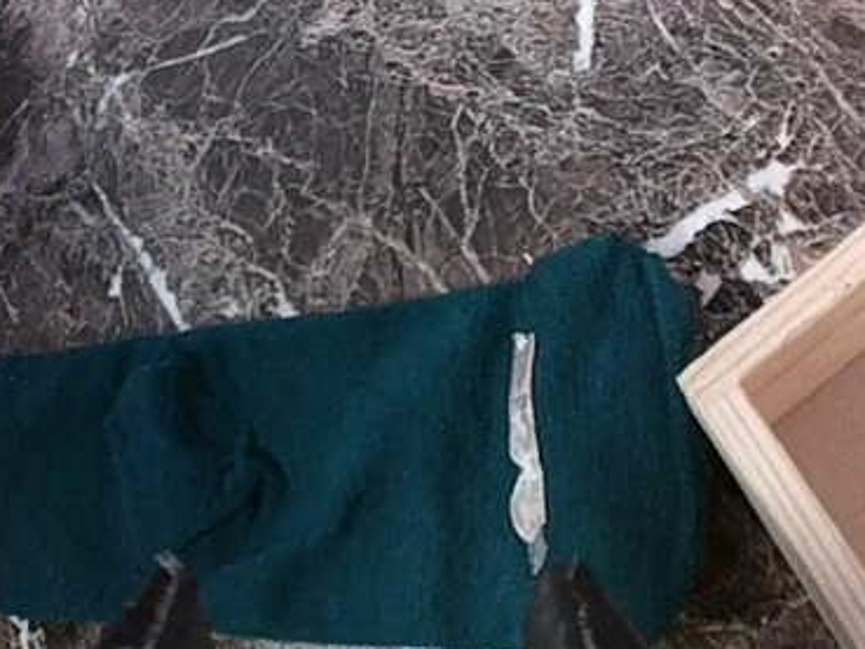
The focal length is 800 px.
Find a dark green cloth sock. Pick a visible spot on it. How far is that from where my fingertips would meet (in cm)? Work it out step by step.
Where the fingertips would meet: at (372, 609), depth ≈ 8.1 cm
Dark green cloth sock: at (319, 460), depth ≈ 19.0 cm
Forward = object depth - fingertip depth = 19.0 - 8.1 = 10.9 cm
Right of the fingertips ≈ -1.1 cm
Down from the fingertips ≈ 0.3 cm
Distance = √(forward² + right² + down²) = √(10.9² + (-1.1)² + 0.3²) = 11.0 cm
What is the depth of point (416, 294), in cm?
19.8
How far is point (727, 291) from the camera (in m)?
0.161
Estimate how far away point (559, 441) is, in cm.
15.4
